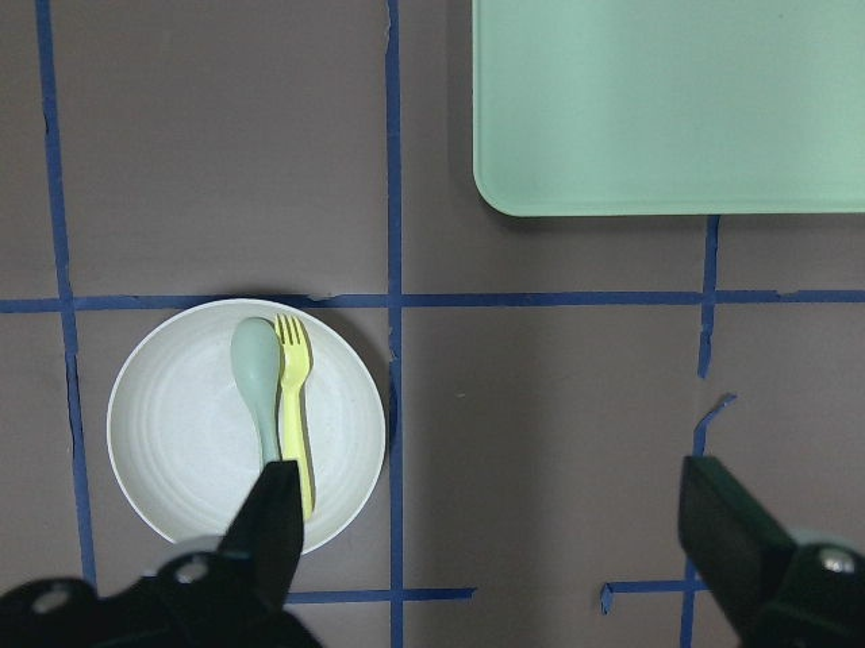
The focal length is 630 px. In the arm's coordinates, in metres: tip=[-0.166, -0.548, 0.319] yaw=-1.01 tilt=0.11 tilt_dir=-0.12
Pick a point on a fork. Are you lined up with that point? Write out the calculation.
Fork: pixel (289, 327)
Where the gripper would land: (438, 323)
Error right in the image ≈ -0.108 m
Error up in the image ≈ 0.001 m
Image right, in the arm's axes = (cos(yaw), sin(yaw)) = (cos(-1.01), sin(-1.01)) = (0.532, -0.847)
Image up, in the arm's axes = (-sin(yaw), cos(yaw)) = (0.847, 0.532)
Move = error right × image right + error up × image up = -0.108 × (0.532, -0.847) + 0.001 × (0.847, 0.532) = (-0.057, 0.092) m
New position = tip + move = (-0.166, -0.548) + (-0.057, 0.092) = (-0.223, -0.456) m
Length of the move = √((-0.057)² + 0.092²) = 0.108 m
Lined up (within 0.02 m)? 0.108 ≥ 0.02, so no
